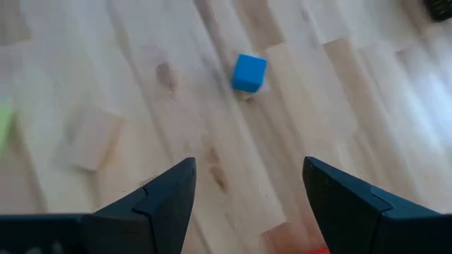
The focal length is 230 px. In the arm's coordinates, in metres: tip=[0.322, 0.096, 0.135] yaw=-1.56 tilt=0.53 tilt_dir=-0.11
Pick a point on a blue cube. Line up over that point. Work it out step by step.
Blue cube: at (248, 73)
Going straight down, the gripper lands at: (230, 166)
Error right in the picture: about 0.017 m
Error up in the picture: about 0.098 m
Picture right, in the arm's axes = (cos(yaw), sin(yaw)) = (cos(-1.56), sin(-1.56)) = (0.011, -1.000)
Picture up, in the arm's axes = (-sin(yaw), cos(yaw)) = (1.000, 0.011)
Move = error right * picture right + error up * picture up = 0.017 * (0.011, -1.000) + 0.098 * (1.000, 0.011) = (0.098, -0.016) m
Goal = tip + move = (0.322, 0.096) + (0.098, -0.016) = (0.420, 0.080) m
Length of the move = sqrt(0.098^2 + (-0.016)^2) = 0.099 m
Lined up to begin with (within 0.02 m)? 0.099 >= 0.02, so no
